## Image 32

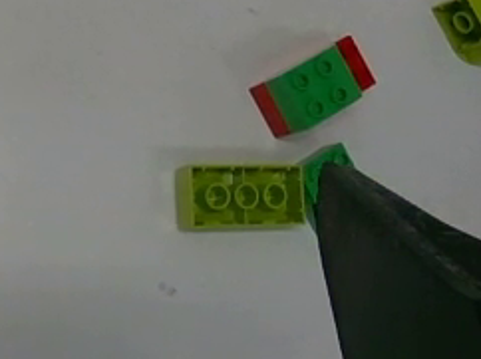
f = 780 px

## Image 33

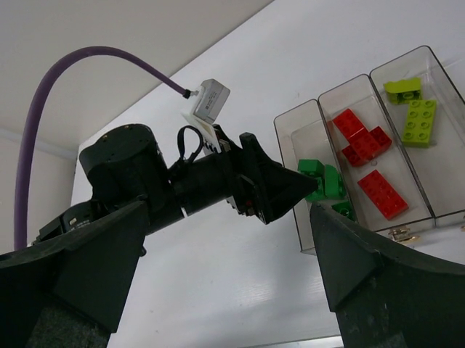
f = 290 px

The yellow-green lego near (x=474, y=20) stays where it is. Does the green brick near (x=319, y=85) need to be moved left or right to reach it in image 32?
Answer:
right
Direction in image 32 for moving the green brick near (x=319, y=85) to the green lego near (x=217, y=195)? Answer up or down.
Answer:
down
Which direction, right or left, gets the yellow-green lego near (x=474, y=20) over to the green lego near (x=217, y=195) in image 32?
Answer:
left
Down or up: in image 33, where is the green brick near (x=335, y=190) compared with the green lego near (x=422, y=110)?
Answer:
down
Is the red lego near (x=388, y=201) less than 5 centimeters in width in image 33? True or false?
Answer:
True.
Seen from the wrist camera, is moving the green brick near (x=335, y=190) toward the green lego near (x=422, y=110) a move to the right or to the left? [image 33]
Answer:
right
